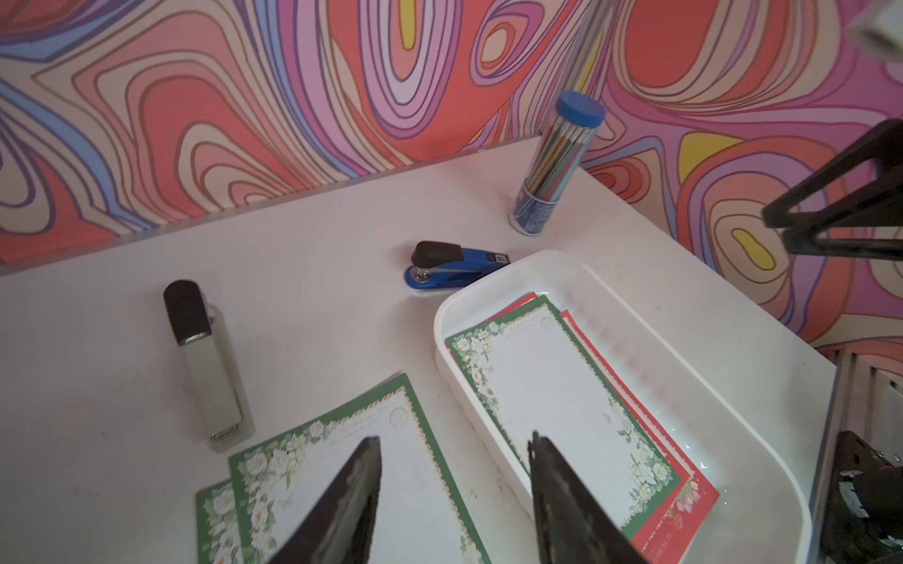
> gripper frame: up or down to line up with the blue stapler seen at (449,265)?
Down.
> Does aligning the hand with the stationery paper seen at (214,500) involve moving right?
No.
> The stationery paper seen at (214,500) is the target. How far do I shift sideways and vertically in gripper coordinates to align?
19.7 centimeters to the left, then 18.3 centimeters down.
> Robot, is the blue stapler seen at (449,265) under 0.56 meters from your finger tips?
Yes.
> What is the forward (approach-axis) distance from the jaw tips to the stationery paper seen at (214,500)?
Approx. 9.2 centimeters.
